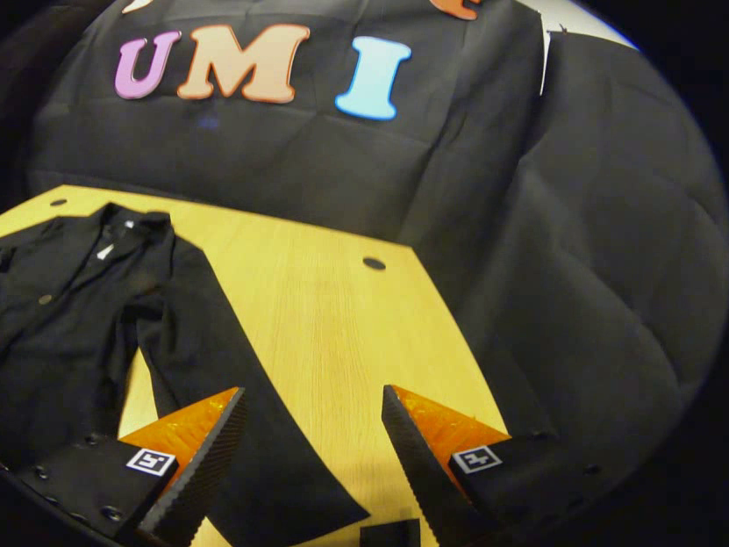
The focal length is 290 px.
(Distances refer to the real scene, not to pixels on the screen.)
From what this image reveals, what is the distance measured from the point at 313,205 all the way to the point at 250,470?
2.466ft

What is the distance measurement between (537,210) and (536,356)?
17.58 inches

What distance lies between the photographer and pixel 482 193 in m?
0.796

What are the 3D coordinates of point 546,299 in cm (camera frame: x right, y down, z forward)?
(49.5, 7.0, 66.5)

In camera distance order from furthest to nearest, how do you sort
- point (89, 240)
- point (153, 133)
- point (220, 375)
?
1. point (153, 133)
2. point (89, 240)
3. point (220, 375)

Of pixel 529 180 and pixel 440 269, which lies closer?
pixel 529 180

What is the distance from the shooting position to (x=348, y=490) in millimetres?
189

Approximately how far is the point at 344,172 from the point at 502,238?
0.520 m

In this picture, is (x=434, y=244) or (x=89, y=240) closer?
(x=89, y=240)

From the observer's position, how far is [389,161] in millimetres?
743

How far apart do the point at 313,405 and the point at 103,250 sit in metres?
0.419

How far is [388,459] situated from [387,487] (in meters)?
0.036

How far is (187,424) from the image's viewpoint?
86mm

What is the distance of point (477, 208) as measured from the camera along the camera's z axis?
2.687ft

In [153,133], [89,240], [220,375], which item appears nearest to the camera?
[220,375]

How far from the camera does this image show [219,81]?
0.595 m

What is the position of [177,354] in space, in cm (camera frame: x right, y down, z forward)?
(-20.2, 10.0, 25.7)

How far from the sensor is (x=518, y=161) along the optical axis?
0.750m

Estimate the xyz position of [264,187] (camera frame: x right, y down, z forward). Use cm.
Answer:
(-27.9, -28.9, 77.1)

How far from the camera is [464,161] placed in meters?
0.748

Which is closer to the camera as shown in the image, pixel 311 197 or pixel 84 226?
pixel 84 226

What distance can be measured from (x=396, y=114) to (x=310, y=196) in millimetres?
363

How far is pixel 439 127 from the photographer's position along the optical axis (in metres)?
0.697
